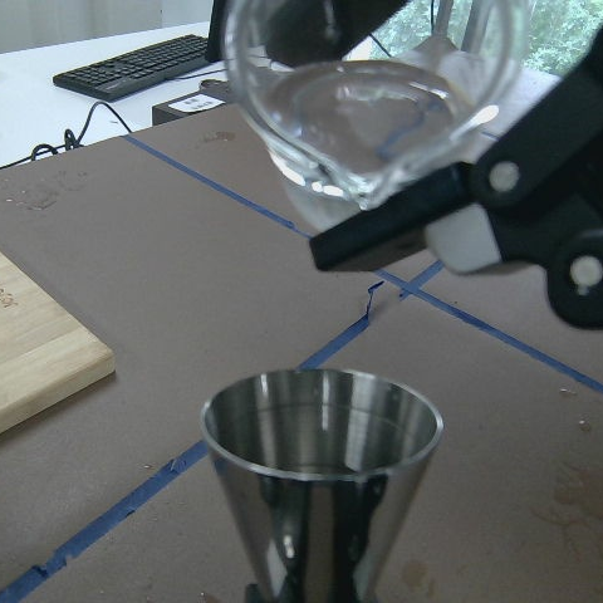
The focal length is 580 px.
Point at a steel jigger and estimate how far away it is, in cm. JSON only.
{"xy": [320, 484], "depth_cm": 10.8}
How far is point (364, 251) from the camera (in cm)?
12.2
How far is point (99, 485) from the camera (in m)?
0.321
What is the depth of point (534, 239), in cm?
10.0
